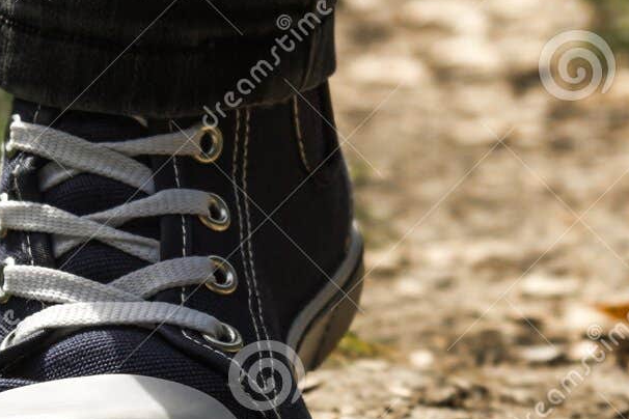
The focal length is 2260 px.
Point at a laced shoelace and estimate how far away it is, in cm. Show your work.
Position in the image: (112, 233)
Edge pixels: (7, 148), (240, 338)
Size in the image = sqrt((240 - 7)^2 + (338 - 148)^2) = 301 px
Physical size: about 7.4 cm
Distance = focal length * physical size / size in the image = 2260 * 7.4 / 301 = 55.6 cm
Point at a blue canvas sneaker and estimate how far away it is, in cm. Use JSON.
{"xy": [151, 326], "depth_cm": 54.4}
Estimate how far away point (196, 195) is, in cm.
56.4
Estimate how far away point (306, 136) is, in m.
0.604
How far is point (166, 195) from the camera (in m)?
0.561
